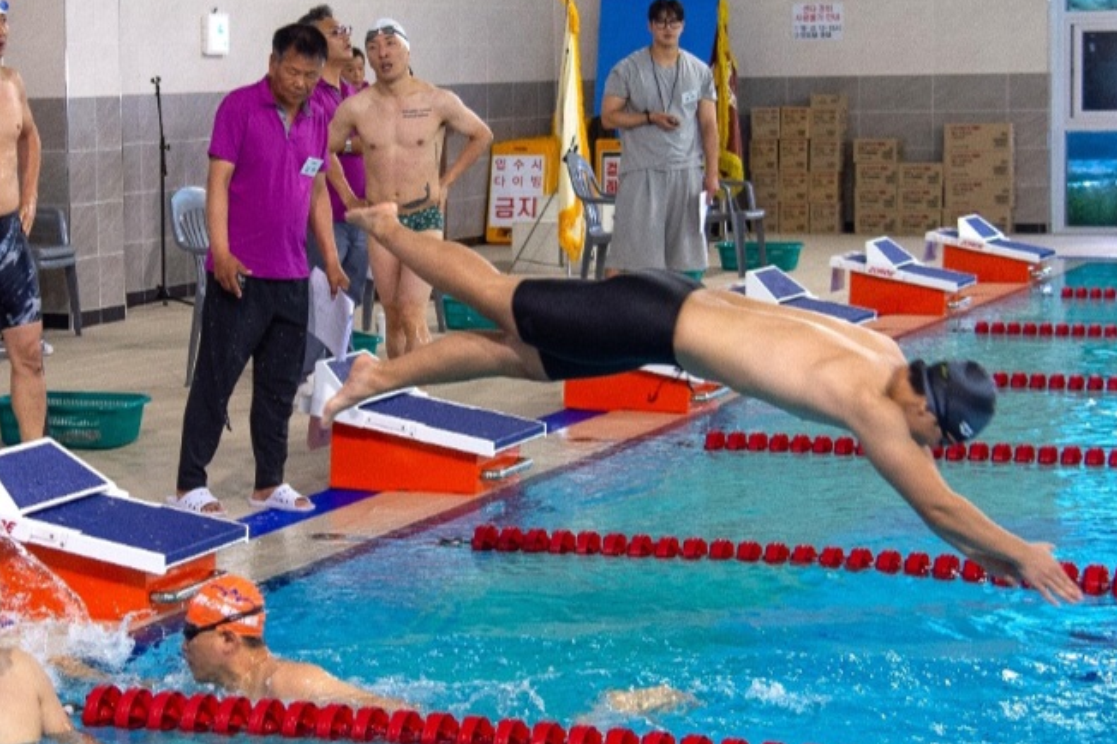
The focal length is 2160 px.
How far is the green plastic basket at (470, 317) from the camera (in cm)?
1143.8
